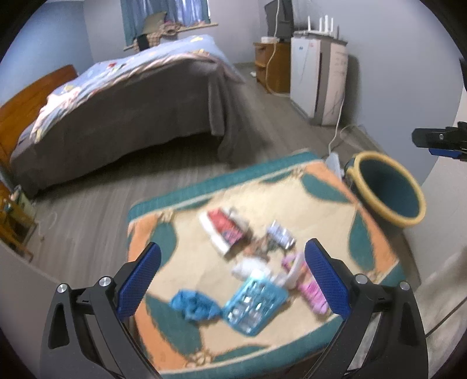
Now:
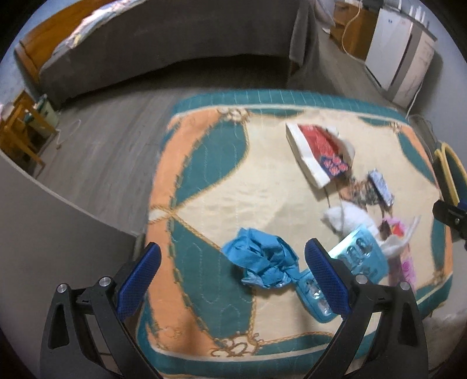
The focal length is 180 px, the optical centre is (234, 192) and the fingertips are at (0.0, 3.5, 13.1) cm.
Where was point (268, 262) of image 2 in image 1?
[194, 306]
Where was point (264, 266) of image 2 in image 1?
[192, 309]
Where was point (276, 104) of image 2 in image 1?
[192, 199]
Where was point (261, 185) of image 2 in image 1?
[189, 261]
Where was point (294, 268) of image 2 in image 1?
[214, 307]
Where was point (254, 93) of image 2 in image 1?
[176, 194]
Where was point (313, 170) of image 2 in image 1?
[218, 244]
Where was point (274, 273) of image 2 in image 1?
[201, 311]
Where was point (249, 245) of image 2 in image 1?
[180, 298]
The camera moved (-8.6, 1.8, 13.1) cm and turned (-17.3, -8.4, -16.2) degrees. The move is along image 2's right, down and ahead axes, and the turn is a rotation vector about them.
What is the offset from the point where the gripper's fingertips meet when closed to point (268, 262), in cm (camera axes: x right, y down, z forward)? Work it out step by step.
In image 1: (194, 306)
Lens distortion: too large to triangulate
Estimated depth ≈ 14.1 cm
Right of the camera ≈ 2.9 cm
Down from the camera ≈ 5.9 cm
From the fingertips = (right, down, depth) - fingertips = (2.9, 5.9, 14.1) - (0.0, 3.5, 13.1) = (2.9, 2.4, 1.0) cm
Would the fingertips close on that exact spot? no
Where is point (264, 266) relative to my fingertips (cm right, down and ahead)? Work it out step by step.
In image 1: (192, 309)
Lens distortion: too large to triangulate
Estimated depth ≈ 14.0 cm
Right of the camera ≈ 2.5 cm
Down from the camera ≈ 6.2 cm
From the fingertips = (right, down, depth) - fingertips = (2.5, 6.2, 14.0) - (0.0, 3.5, 13.1) = (2.5, 2.7, 0.9) cm
Would the fingertips close on that exact spot? no
